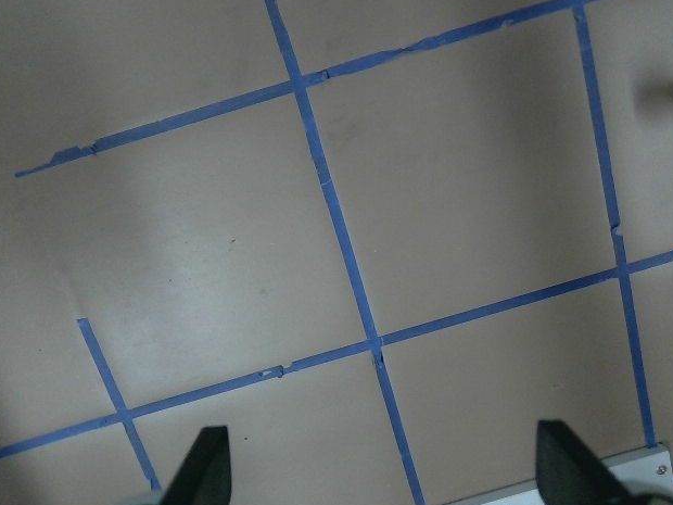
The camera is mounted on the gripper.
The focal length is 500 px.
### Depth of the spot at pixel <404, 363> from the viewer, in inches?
The camera is 18.7 in from the spot at pixel <404, 363>.

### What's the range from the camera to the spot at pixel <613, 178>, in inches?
It's 17.3 in away.

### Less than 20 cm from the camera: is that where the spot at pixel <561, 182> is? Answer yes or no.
No.

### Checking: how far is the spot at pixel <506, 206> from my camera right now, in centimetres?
I'd say 44.4 cm.

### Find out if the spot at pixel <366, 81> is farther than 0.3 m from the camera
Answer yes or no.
Yes.

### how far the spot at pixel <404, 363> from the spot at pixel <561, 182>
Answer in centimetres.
Roughly 21.7 cm.

